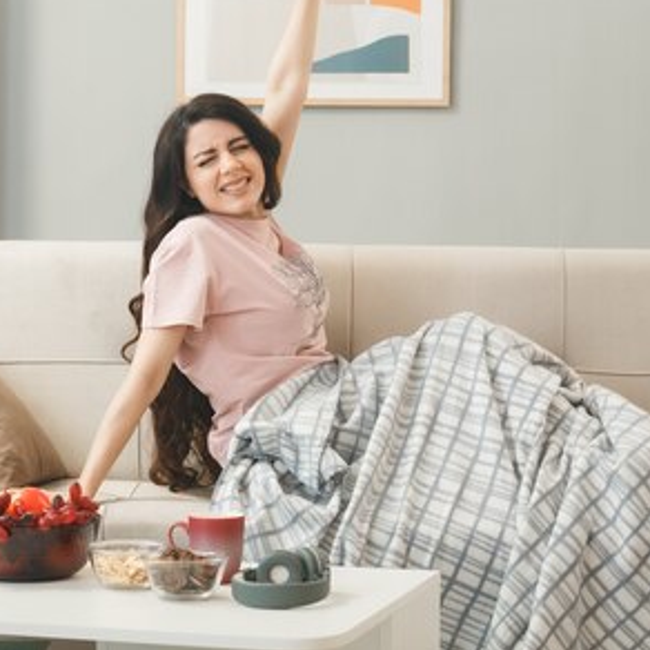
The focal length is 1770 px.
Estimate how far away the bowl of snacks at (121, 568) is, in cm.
219.5
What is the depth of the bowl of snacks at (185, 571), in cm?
210.9
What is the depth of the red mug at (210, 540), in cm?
220.1
